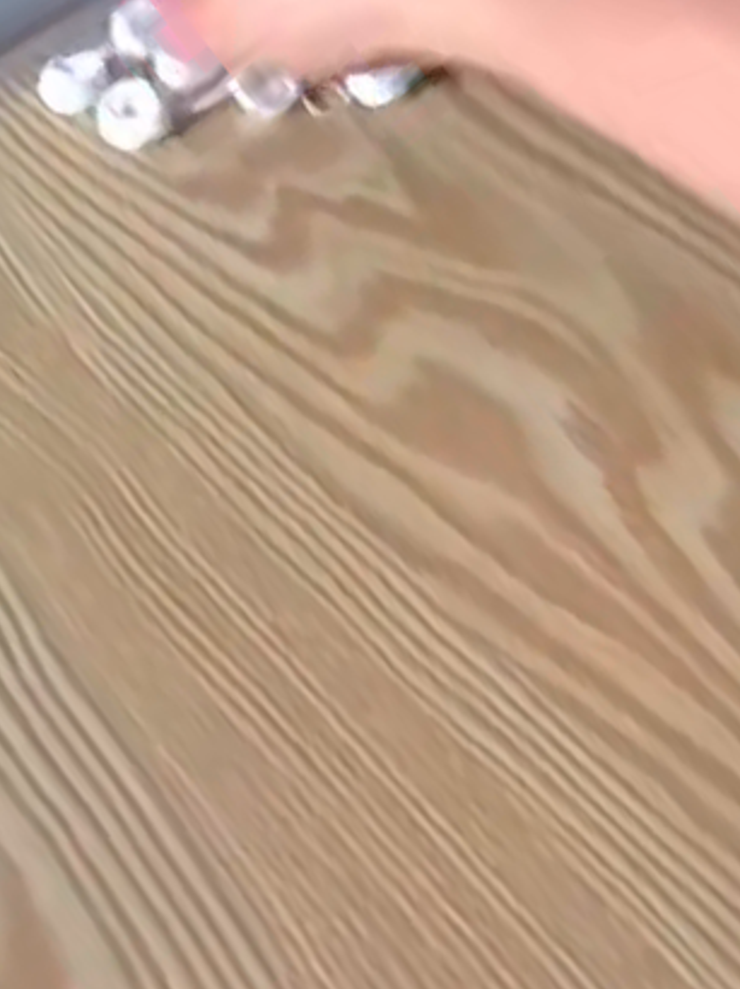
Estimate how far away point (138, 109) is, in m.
0.463
